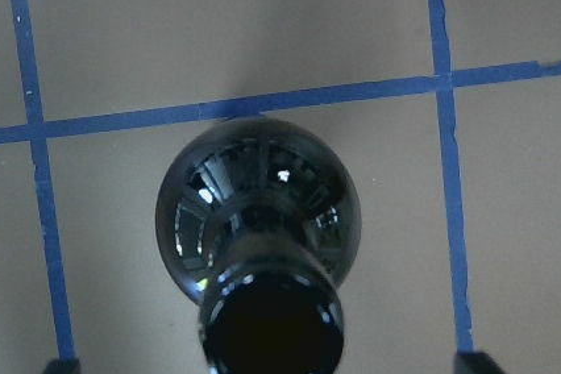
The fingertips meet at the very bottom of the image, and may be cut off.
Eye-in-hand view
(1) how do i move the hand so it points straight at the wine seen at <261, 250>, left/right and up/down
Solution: 0.003 m left, 0.041 m up
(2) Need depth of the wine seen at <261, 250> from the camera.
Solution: 0.124 m
